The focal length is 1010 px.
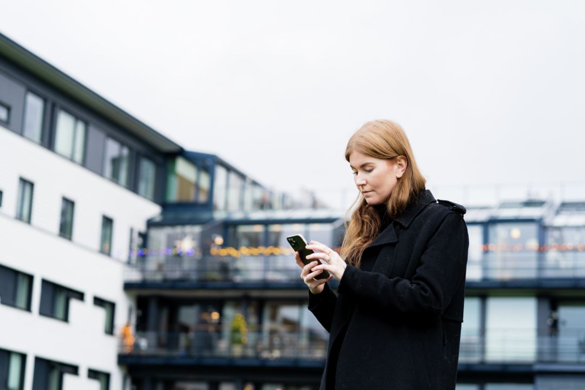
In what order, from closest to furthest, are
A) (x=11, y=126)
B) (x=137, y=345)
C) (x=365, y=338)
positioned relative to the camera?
(x=365, y=338), (x=11, y=126), (x=137, y=345)

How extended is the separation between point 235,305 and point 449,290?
34.8m

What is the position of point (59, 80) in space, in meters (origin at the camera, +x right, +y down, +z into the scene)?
(-7.42, -3.63, 32.28)

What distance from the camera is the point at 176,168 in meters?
40.1

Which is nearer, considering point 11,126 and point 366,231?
point 366,231

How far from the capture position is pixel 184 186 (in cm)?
3991

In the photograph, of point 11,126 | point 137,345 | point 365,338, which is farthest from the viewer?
point 137,345

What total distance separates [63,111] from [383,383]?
3116 centimetres

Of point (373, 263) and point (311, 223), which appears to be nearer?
point (373, 263)

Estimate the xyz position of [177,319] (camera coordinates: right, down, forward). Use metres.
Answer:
(-4.31, 4.67, 38.16)

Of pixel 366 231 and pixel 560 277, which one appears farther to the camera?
pixel 560 277

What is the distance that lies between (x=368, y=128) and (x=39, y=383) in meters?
29.4

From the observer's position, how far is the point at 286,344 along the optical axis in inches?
1374

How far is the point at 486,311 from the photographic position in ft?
112

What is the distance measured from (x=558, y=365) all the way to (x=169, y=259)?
46.9 ft

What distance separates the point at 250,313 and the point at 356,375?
34.4m

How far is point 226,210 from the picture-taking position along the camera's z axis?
40125 mm

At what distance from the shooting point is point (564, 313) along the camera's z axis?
33844 millimetres

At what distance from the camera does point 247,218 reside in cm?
3828

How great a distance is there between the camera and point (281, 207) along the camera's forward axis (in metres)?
41.4

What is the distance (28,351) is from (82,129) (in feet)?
25.7

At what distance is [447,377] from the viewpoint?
310 centimetres

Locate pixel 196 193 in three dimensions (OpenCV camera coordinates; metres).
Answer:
(-3.75, -0.05, 39.81)
